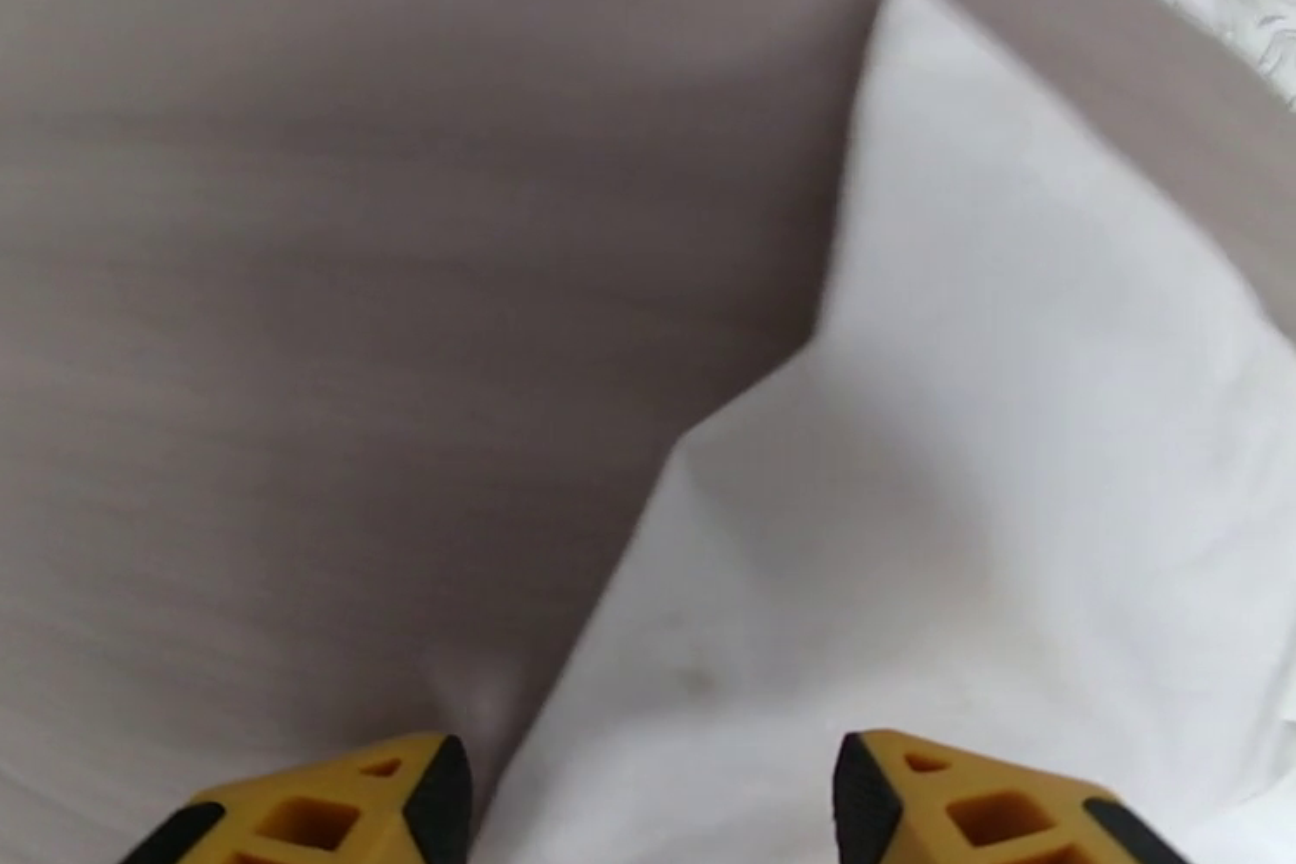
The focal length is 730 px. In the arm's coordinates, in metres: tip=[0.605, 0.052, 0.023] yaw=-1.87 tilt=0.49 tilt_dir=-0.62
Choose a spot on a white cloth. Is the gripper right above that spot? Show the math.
White cloth: pixel (996, 524)
Spot straight below the gripper: (633, 761)
Error right in the picture ≈ 0.060 m
Error up in the picture ≈ 0.033 m
Picture right, in the arm's axes = (cos(yaw), sin(yaw)) = (cos(-1.87), sin(-1.87)) = (-0.295, -0.956)
Picture up, in the arm's axes = (-sin(yaw), cos(yaw)) = (0.956, -0.295)
Move = error right × picture right + error up × picture up = 0.060 × (-0.295, -0.956) + 0.033 × (0.956, -0.295) = (0.014, -0.067) m
Target = tip + move = (0.605, 0.052) + (0.014, -0.067) = (0.619, -0.015) m
Distance to move = √(0.014² + (-0.067)²) = 0.068 m
Lined up (within 0.02 m)? 0.068 ≥ 0.02, so no
